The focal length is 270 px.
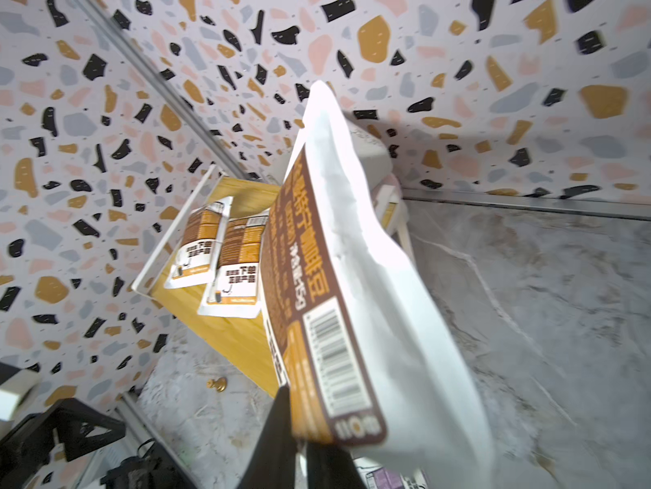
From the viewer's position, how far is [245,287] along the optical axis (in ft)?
0.888

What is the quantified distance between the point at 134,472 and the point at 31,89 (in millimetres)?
744

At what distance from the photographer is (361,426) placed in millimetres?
64

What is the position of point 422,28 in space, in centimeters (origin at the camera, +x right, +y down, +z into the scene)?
(13.7, -28.9, 40.5)

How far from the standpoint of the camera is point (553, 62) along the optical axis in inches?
15.08

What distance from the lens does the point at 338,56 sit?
18.98 inches

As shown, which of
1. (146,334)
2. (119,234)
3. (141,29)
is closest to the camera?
(141,29)

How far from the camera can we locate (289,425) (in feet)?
0.248

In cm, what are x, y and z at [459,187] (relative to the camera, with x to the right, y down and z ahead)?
(29.7, -11.9, 64.3)

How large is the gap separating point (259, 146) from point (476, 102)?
55.6cm

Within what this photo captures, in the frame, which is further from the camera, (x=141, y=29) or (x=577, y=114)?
(x=141, y=29)

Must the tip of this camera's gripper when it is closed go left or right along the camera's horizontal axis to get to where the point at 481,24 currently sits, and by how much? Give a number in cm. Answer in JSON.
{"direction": "right", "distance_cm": 21.1}

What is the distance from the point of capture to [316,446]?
69 millimetres

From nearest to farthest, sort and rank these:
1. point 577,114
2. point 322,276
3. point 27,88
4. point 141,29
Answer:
point 322,276
point 577,114
point 27,88
point 141,29

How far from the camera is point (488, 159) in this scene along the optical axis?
552 millimetres

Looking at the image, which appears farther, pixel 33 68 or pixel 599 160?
pixel 33 68

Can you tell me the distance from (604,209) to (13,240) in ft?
3.731

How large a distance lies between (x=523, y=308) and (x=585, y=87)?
1.008ft

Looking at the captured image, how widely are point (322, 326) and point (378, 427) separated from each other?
0.94 inches

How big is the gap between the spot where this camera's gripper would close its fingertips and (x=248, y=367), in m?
0.183

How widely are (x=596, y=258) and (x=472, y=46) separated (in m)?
0.370

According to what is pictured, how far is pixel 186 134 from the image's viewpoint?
0.786m

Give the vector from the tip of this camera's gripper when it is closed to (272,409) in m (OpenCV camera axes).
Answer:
(-0.008, -0.005, -0.016)

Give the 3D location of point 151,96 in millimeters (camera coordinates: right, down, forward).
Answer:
(-468, -369, 691)

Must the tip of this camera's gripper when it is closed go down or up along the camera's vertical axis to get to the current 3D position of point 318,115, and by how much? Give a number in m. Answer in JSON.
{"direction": "up", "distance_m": 0.089}

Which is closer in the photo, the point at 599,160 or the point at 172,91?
the point at 599,160

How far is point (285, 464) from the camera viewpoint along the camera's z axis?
0.064m
